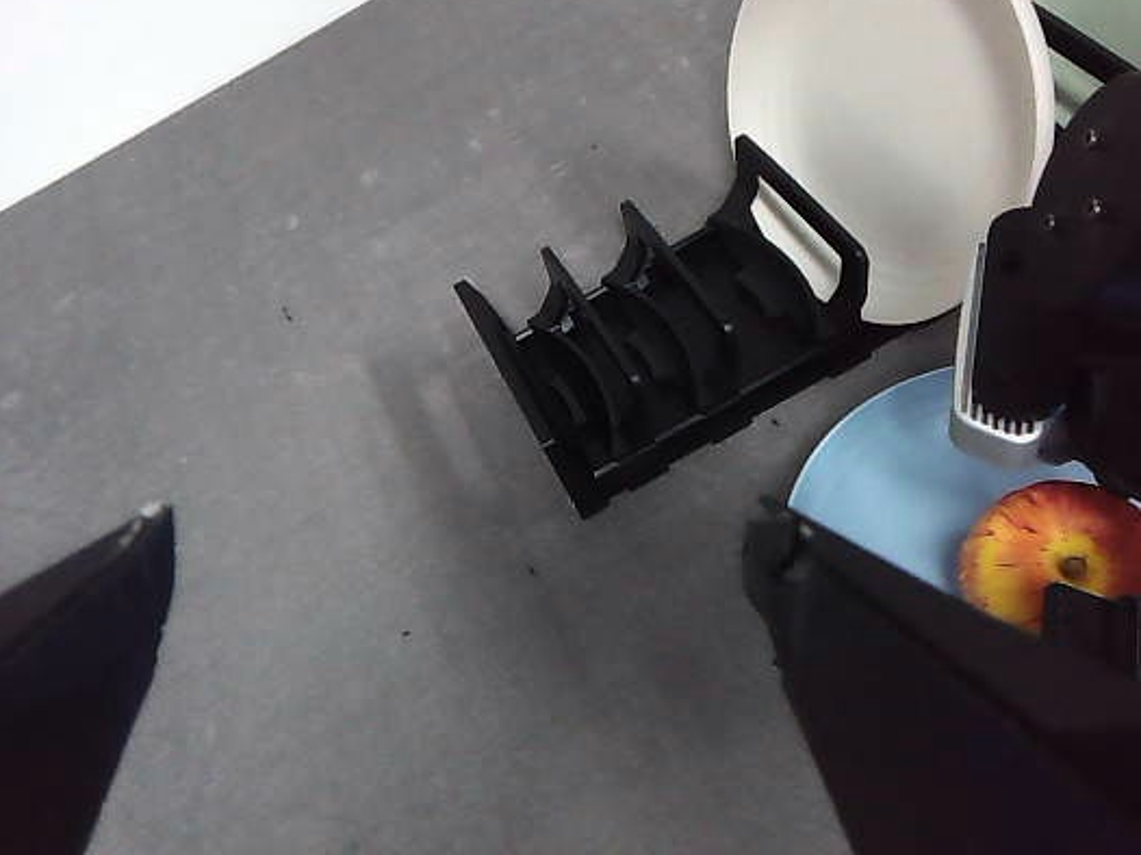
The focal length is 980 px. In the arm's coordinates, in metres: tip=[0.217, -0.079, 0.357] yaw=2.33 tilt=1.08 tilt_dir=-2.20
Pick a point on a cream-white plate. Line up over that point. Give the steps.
Cream-white plate: at (881, 87)
Going straight down, the gripper lands: below the picture
Gap right in the picture ~ 0.136 m
Gap up in the picture ~ 0.335 m
Picture right, in the arm's axes = (cos(yaw), sin(yaw)) = (cos(2.33), sin(2.33)) = (-0.688, 0.725)
Picture up, in the arm's axes = (-sin(yaw), cos(yaw)) = (-0.725, -0.688)
Move = gap right * picture right + gap up * picture up = 0.136 * (-0.688, 0.725) + 0.335 * (-0.725, -0.688) = (-0.336, -0.132) m
New position = tip + move = (0.217, -0.079) + (-0.336, -0.132) = (-0.119, -0.211) m
Length of the move = sqrt((-0.336)**2 + (-0.132)**2) = 0.361 m
Lined up before moving (within 0.02 m)? 0.361 >= 0.02, so no
